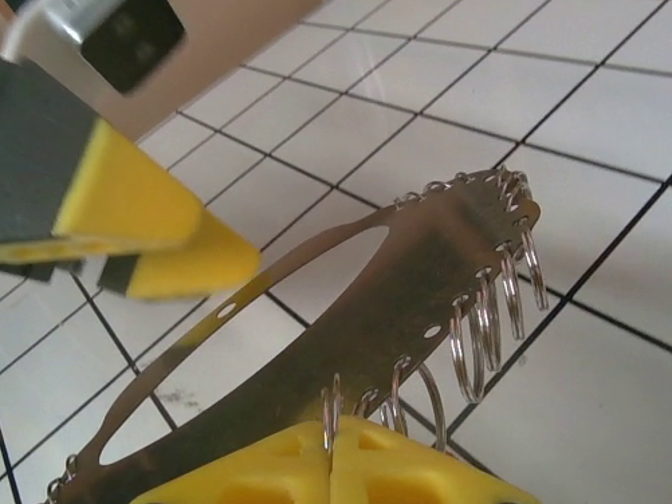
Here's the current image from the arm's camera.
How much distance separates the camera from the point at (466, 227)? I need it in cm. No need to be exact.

14 cm

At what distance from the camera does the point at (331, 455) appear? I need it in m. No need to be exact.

0.08 m

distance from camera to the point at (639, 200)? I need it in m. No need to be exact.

0.31 m

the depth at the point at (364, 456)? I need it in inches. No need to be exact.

3 in

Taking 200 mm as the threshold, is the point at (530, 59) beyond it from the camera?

yes

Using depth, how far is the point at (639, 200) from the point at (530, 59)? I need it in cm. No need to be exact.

19 cm

